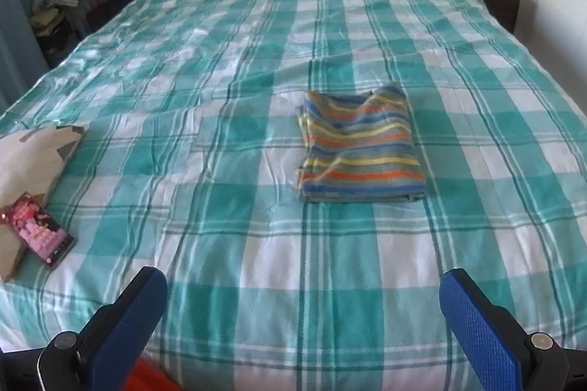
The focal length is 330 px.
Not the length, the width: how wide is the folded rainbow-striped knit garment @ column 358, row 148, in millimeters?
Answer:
171 millimeters
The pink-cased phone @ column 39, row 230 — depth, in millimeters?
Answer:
421 millimeters
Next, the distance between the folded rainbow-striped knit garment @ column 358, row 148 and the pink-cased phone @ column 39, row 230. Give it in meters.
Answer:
0.56 meters
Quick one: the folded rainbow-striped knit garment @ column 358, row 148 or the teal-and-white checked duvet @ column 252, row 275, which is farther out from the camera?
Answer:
the folded rainbow-striped knit garment
